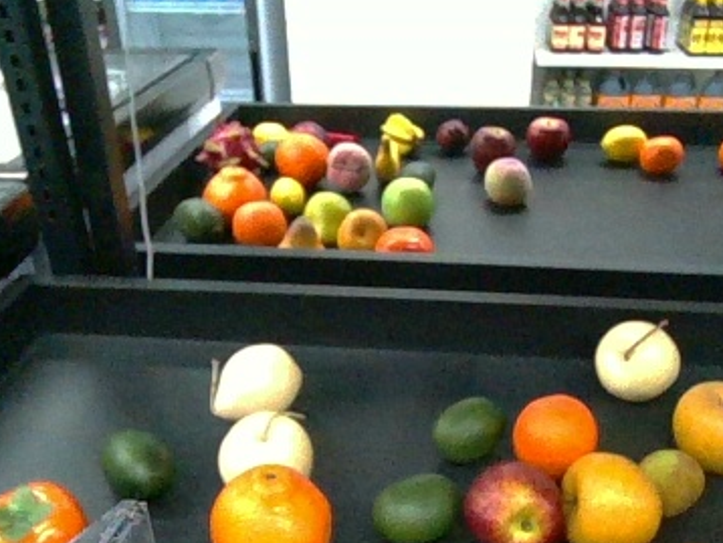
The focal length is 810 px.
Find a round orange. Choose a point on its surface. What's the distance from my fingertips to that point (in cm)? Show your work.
Where the fingertips would meet: at (469, 536), depth ≈ 10.0 cm
Round orange: at (299, 154), depth ≈ 140.6 cm
Ahead = object depth - fingertip depth = 140.6 - 10.0 = 130.6 cm
Right of the fingertips ≈ -19.4 cm
Down from the fingertips ≈ -37.5 cm
Distance = √(ahead² + right² + down²) = √(130.6² + (-19.4)² + (-37.5)²) = 137.3 cm
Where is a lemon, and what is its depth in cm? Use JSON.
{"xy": [623, 142], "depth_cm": 153.2}
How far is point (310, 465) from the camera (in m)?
0.713
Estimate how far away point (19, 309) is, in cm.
92.2
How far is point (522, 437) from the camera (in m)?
0.734
